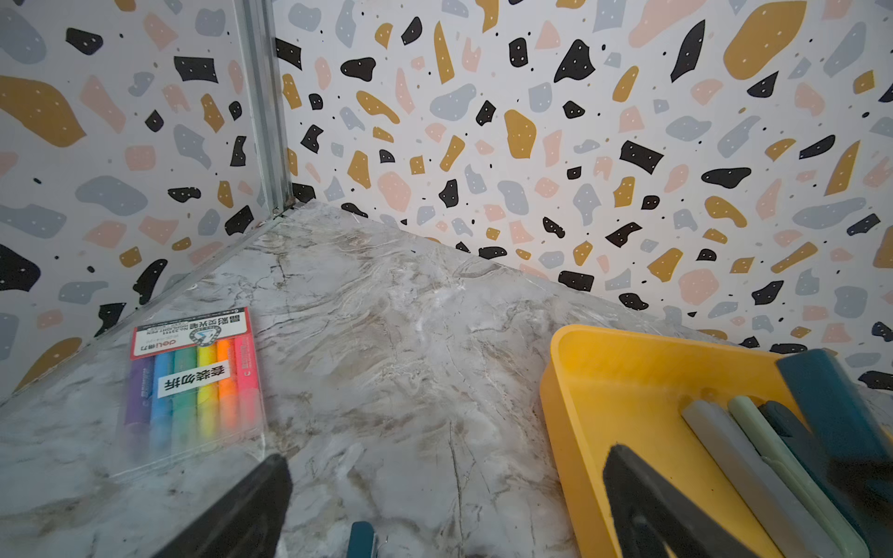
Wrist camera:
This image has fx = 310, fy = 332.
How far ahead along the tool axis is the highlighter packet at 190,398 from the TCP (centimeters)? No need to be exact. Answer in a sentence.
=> Projected onto the approach axis, the distance from the fingertips to the highlighter packet at 190,398 comes to 13 centimeters.
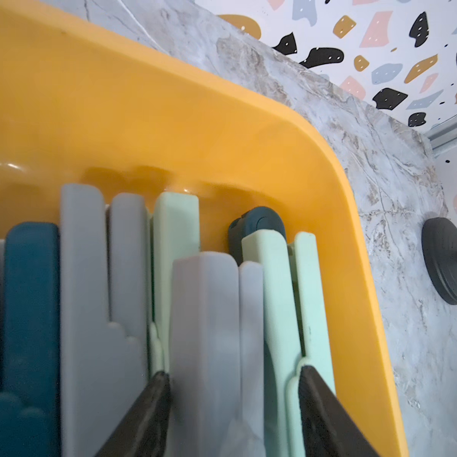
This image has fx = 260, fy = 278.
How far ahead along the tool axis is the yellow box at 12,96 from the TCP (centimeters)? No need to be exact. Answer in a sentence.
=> Projected onto the approach axis, the distance from the fingertips to the yellow box at 12,96 comes to 4 centimeters.
